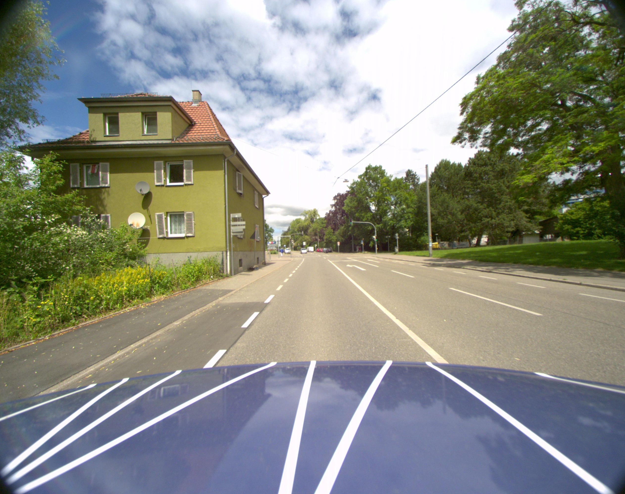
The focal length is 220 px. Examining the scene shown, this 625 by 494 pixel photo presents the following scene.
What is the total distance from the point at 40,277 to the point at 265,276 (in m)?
8.85

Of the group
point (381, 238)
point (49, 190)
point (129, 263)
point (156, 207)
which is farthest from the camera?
point (381, 238)

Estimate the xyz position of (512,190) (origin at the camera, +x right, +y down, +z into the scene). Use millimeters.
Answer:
(10609, -2996, 11849)

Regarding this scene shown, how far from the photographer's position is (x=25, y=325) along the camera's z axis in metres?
3.81

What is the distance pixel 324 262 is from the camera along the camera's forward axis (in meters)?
24.2

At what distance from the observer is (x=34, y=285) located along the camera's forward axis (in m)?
5.11

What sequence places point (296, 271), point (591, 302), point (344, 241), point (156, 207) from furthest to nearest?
point (344, 241), point (296, 271), point (156, 207), point (591, 302)

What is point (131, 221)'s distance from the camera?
37.3 feet

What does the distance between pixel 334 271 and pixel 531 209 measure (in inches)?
1876

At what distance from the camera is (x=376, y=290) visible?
26.7ft

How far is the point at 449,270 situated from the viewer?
546 inches

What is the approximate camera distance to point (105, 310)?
17.8ft

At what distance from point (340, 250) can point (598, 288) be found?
6046cm

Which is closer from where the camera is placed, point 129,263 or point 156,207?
point 129,263

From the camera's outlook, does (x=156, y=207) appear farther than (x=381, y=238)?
No

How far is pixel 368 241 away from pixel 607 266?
129 ft

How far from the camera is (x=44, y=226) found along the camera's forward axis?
534 centimetres

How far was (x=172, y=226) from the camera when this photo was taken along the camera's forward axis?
39.8ft

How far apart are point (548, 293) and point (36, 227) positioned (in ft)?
45.5

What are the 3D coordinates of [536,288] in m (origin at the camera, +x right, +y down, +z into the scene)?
(8.08, 1.50, 8.03)

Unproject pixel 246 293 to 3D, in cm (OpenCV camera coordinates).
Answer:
(-257, 179, 871)

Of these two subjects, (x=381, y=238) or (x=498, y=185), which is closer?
(x=498, y=185)

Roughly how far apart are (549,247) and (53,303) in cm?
3097
